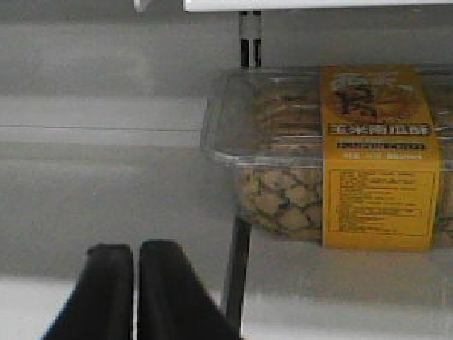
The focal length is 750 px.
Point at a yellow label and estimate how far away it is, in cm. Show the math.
Location: (382, 156)
Edges: (324, 158), (441, 156)
Size in pixels = √((441 - 324)² + (158 - 156)²) = 117 px
Physical size ≈ 7.4 cm
Distance from the camera = focal length × physical size / size in pixels = 750 × 7.4 / 117 = 47.4 cm
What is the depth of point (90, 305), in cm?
9.3
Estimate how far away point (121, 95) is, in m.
0.699
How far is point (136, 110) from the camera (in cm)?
70.3
